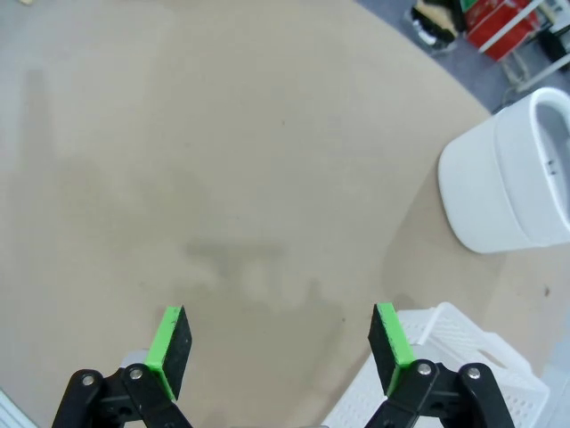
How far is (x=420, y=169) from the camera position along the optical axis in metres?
0.311

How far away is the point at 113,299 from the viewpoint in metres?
0.241

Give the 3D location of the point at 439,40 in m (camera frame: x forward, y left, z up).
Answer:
(1.374, -0.803, 0.945)

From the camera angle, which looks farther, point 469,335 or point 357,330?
point 357,330

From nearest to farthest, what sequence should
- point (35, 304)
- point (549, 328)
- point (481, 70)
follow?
1. point (35, 304)
2. point (549, 328)
3. point (481, 70)

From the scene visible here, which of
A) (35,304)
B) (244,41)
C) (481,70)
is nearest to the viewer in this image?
(35,304)

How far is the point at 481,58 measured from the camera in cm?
159.2

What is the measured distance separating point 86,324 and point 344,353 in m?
0.229

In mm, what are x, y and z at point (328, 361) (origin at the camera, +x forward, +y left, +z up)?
(266, -37, -123)

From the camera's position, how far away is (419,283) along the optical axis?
292mm

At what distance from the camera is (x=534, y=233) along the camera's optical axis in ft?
0.701

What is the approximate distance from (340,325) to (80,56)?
0.376m

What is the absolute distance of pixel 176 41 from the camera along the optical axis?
0.929 ft

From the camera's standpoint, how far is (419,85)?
1.080ft

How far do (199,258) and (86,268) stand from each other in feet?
0.335

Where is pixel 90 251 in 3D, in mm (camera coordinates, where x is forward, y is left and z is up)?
(243, 168, -26)

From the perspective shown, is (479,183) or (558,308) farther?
(558,308)

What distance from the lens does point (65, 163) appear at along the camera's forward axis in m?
0.248

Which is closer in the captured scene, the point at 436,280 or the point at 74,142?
the point at 74,142

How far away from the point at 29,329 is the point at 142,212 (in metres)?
0.161

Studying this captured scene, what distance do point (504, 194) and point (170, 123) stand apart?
29.5 cm

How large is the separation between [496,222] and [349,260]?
0.140 metres

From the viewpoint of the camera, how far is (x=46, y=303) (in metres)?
0.228
